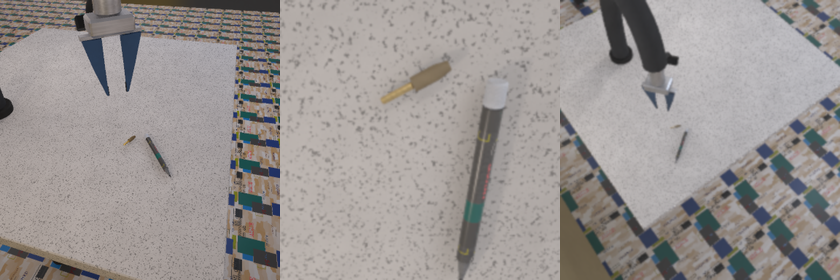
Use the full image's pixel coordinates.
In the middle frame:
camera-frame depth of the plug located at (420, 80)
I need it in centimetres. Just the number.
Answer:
23.8
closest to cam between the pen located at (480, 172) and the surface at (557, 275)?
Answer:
pen located at (480, 172)
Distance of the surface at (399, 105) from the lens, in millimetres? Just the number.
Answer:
251
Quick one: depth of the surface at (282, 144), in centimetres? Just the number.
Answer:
25.1
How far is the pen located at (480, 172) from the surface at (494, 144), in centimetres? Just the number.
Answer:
1.7
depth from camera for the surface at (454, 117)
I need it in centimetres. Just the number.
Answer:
25.9
